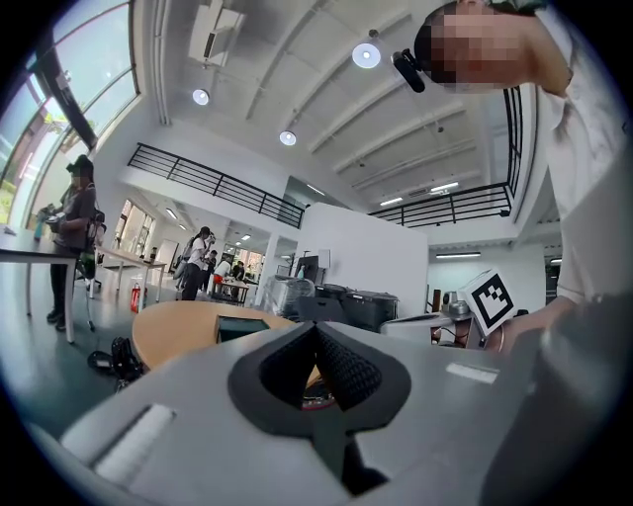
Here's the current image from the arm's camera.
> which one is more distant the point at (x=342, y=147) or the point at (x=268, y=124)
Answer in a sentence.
In this photo, of the point at (x=342, y=147) and the point at (x=268, y=124), the more distant one is the point at (x=342, y=147).
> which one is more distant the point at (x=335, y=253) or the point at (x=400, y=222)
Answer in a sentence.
In this photo, of the point at (x=335, y=253) and the point at (x=400, y=222), the more distant one is the point at (x=400, y=222).
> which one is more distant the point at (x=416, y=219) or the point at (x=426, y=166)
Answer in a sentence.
In this photo, of the point at (x=416, y=219) and the point at (x=426, y=166), the more distant one is the point at (x=426, y=166).
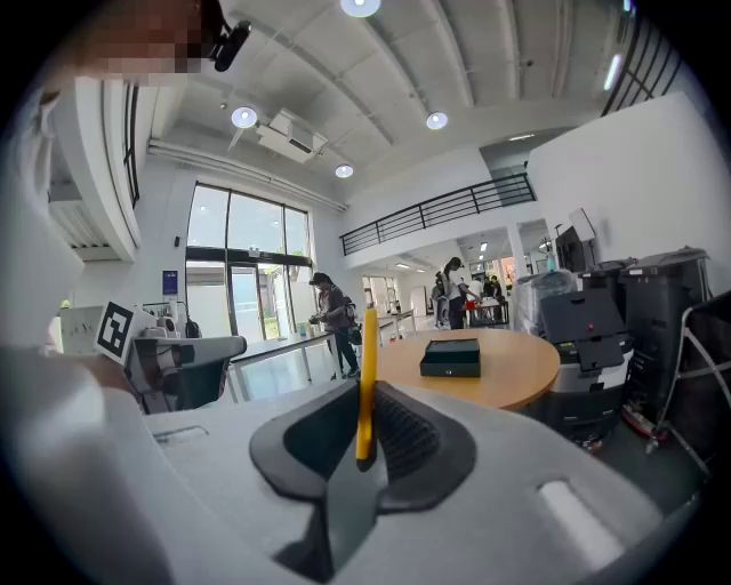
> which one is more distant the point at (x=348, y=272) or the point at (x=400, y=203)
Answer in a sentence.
In this photo, of the point at (x=348, y=272) and the point at (x=400, y=203), the more distant one is the point at (x=348, y=272).
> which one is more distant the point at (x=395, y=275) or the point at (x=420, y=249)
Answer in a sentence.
In this photo, of the point at (x=395, y=275) and the point at (x=420, y=249), the more distant one is the point at (x=395, y=275).
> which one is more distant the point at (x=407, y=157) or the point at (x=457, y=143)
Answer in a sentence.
In this photo, of the point at (x=407, y=157) and the point at (x=457, y=143), the more distant one is the point at (x=407, y=157).
